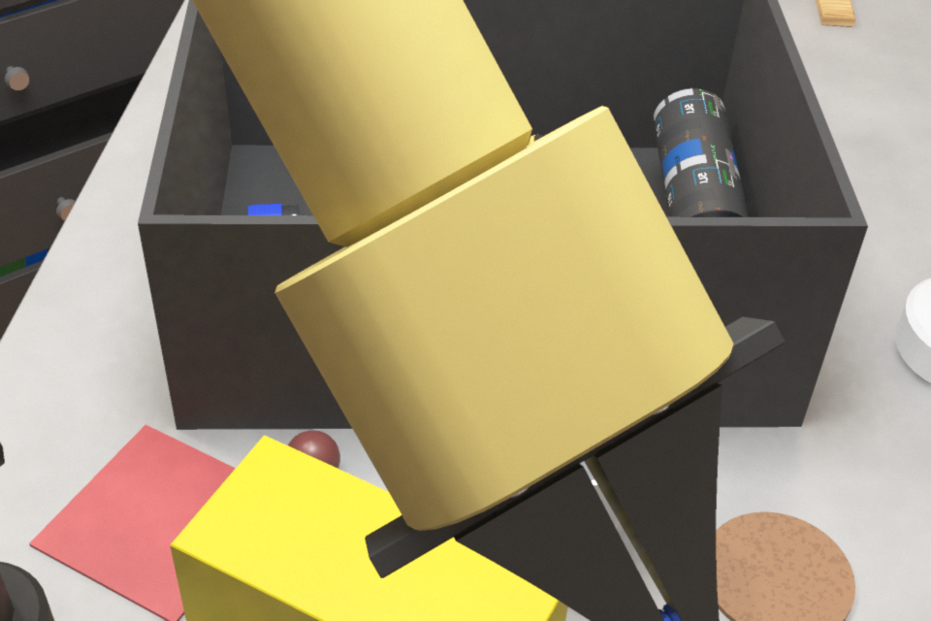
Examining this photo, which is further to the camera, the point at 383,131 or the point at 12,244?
the point at 12,244

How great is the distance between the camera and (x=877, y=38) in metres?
1.168

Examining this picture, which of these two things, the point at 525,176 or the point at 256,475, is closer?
the point at 525,176

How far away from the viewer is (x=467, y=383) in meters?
0.254

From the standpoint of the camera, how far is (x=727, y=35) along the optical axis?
96.1cm

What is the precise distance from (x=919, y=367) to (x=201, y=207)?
0.493m

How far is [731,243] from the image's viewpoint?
714mm

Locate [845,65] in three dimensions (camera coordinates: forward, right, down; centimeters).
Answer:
(113.3, 33.6, -21.7)

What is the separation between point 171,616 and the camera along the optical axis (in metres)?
0.707

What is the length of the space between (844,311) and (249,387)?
42.1cm

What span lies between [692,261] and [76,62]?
1081 mm

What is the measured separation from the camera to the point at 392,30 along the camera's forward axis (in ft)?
0.833

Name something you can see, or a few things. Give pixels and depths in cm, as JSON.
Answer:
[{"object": "can", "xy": [697, 156], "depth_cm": 89.0}]

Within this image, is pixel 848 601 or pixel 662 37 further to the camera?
pixel 662 37

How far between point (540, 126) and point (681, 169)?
0.524ft

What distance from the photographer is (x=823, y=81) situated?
1.114m

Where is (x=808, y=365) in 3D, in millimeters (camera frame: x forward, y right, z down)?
(786, 211, 34)

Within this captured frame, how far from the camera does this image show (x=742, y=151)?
0.944 m
